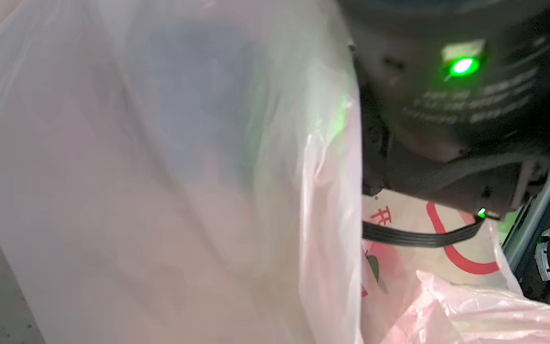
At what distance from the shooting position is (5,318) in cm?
25.7

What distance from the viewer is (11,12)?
0.31 meters

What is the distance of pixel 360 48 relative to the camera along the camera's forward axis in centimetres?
6.8

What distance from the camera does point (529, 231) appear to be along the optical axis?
325 mm

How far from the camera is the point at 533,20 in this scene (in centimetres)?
4.9
